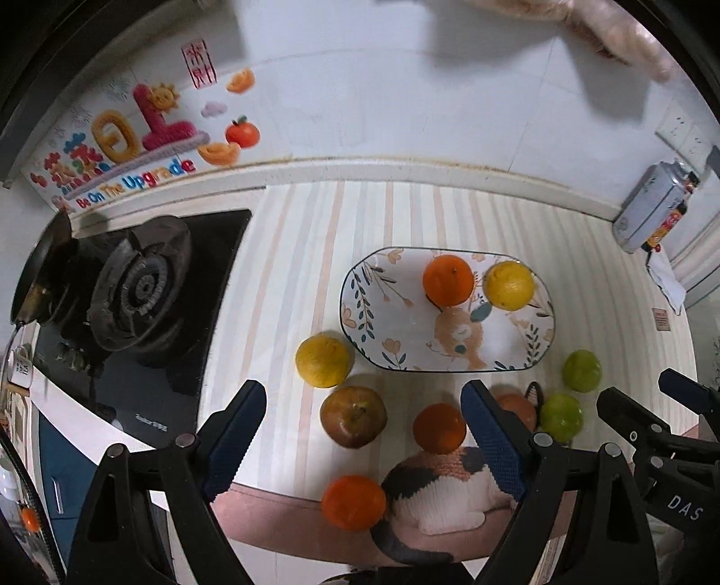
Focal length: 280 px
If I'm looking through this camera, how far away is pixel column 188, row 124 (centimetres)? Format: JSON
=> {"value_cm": 31.5}
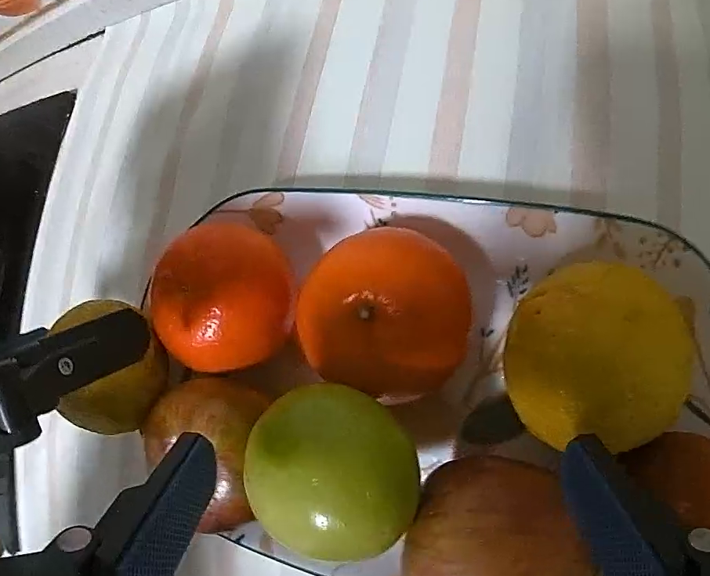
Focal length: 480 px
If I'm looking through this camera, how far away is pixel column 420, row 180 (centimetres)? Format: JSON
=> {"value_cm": 21.0}
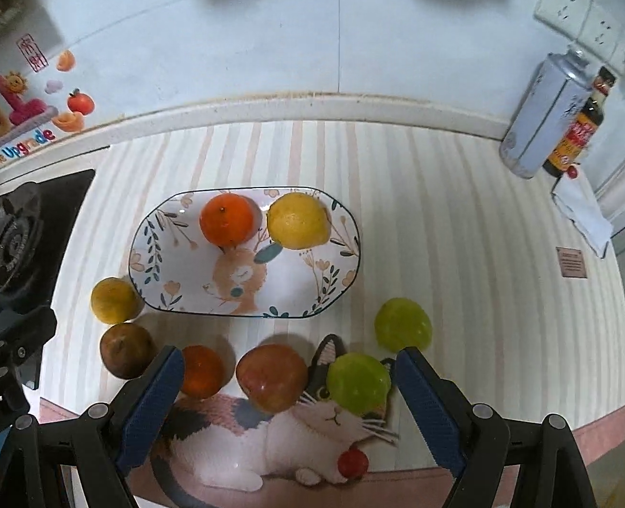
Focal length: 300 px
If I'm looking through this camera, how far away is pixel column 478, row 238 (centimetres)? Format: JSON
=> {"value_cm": 34.9}
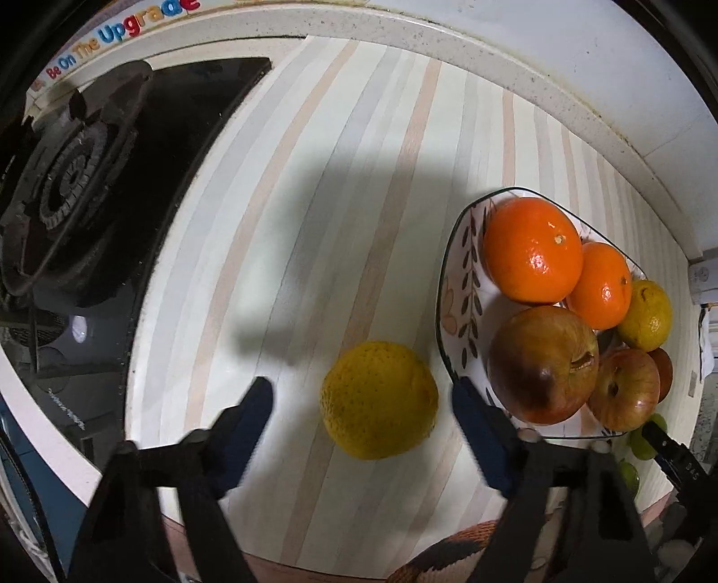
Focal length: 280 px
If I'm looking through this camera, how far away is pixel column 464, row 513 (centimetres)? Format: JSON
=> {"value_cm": 14.9}
